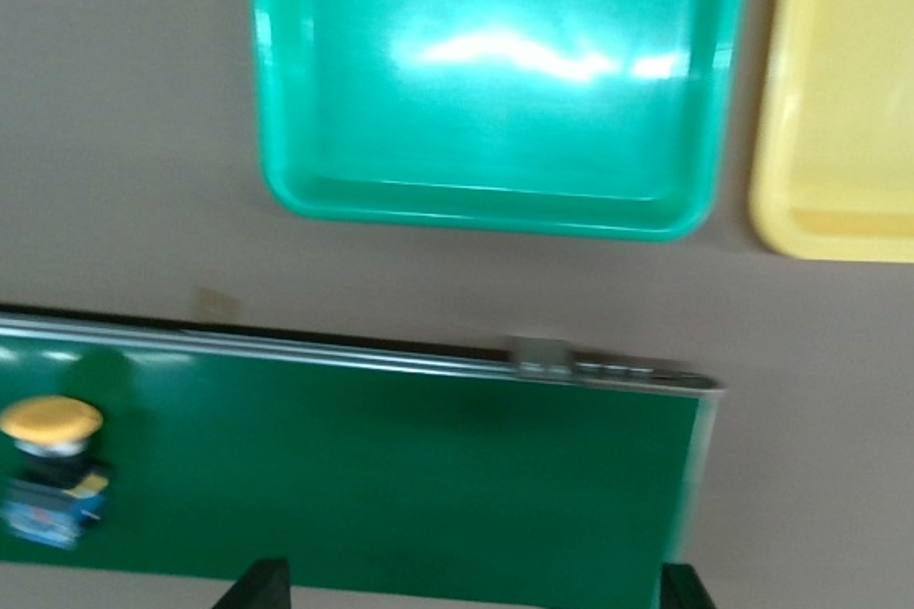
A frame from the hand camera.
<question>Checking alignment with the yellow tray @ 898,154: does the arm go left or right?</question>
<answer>Right</answer>
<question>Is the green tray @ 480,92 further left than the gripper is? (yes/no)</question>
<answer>Yes</answer>
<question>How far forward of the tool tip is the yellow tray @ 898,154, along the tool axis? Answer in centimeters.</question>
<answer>~22.0 centimeters</answer>
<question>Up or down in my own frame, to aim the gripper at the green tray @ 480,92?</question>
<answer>Up</answer>
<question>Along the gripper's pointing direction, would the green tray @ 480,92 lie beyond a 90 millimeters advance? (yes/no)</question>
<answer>Yes</answer>
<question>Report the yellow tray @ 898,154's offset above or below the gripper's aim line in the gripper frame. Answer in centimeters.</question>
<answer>Up by 14.9 centimeters</answer>
